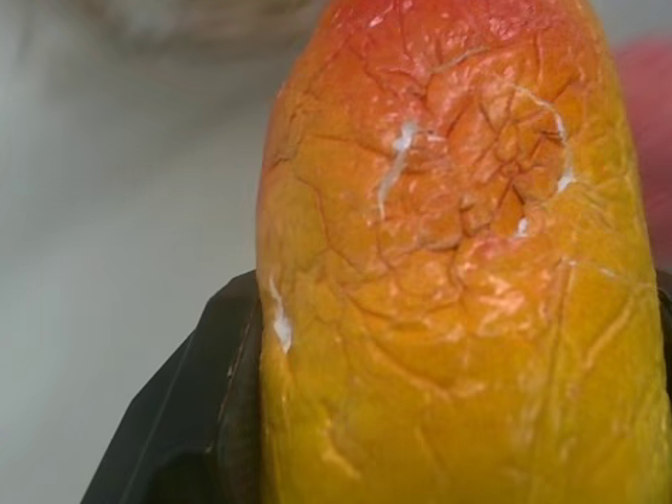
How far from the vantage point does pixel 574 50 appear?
6.7 cm

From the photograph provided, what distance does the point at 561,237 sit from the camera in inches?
2.33

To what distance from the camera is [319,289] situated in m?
0.063

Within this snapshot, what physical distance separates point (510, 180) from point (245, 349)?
0.036m

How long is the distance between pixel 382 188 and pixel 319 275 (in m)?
0.012

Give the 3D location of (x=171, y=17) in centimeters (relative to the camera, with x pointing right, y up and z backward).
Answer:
(-5.5, 7.9, -18.9)

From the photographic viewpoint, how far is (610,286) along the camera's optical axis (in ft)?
0.192

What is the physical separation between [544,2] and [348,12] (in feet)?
0.084

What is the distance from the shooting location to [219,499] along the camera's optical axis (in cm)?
5.9

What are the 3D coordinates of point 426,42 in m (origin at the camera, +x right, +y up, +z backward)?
(0.011, 0.026, -0.067)

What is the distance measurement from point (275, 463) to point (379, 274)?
2.5cm

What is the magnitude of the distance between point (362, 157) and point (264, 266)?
1.9 centimetres

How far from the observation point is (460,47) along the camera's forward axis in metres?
0.066

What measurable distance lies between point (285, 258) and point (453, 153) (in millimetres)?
23

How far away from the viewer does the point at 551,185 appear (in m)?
0.061

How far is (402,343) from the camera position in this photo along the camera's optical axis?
57 mm

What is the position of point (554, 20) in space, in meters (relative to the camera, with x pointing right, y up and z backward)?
(0.028, 0.029, -0.068)

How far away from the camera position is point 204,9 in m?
0.182
